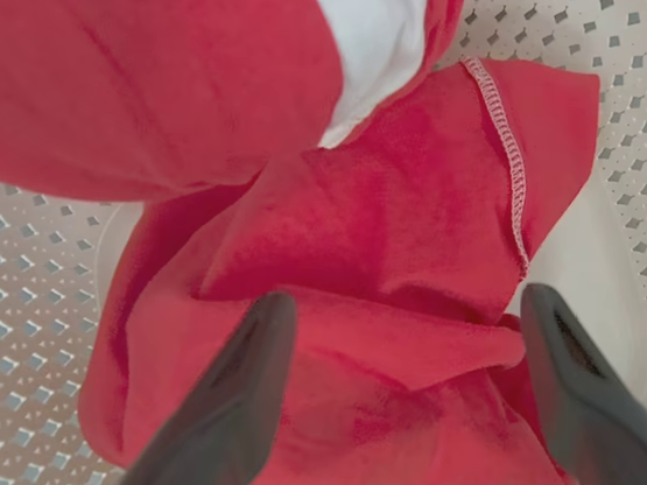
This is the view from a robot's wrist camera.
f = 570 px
Identify whichever of point (388, 330) and point (36, 417) lies farther from the camera. Answer: Looks like point (36, 417).
What's the 3D distance point (36, 417) to the red clothes at (380, 310)? Roughly is fine. Answer: Approximately 5 inches.
Compute the depth of the red clothes at (380, 310) in camera coordinates. Roughly is fine. Answer: The red clothes at (380, 310) sits about 7 inches away.
How far is point (388, 330) from point (458, 353)? Roughly is fine. Answer: Around 1 inch.
